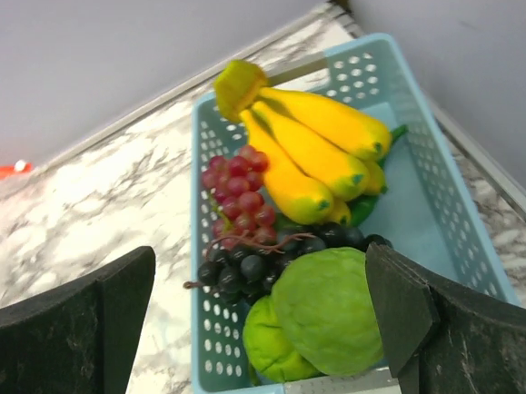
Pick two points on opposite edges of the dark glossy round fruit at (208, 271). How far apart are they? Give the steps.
Physical size ≈ 1.7 cm
Opposite edges: (204, 284), (212, 261)
Size in pixels = √((212 − 204)² + (284 − 261)²) = 24 px
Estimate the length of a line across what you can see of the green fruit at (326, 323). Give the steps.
Physical size ≈ 6.8 cm
Opposite edges: (313, 252), (337, 375)
Size in pixels = √((337 − 313)² + (375 − 252)²) = 125 px
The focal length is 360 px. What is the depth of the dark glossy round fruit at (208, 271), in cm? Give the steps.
Distance from the camera = focal length × physical size / size in pixels = 360 × 1.7 / 24 = 25.5 cm
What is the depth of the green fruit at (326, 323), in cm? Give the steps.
Distance from the camera = focal length × physical size / size in pixels = 360 × 6.8 / 125 = 19.6 cm
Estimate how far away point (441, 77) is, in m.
0.393
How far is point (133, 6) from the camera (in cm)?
44.9
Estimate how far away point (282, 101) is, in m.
0.339
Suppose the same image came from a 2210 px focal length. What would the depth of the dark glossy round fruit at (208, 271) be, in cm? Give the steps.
Distance from the camera = focal length × physical size / size in pixels = 2210 × 1.7 / 24 = 156.5 cm
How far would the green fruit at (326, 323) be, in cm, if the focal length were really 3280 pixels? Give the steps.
Distance from the camera = focal length × physical size / size in pixels = 3280 × 6.8 / 125 = 178.4 cm
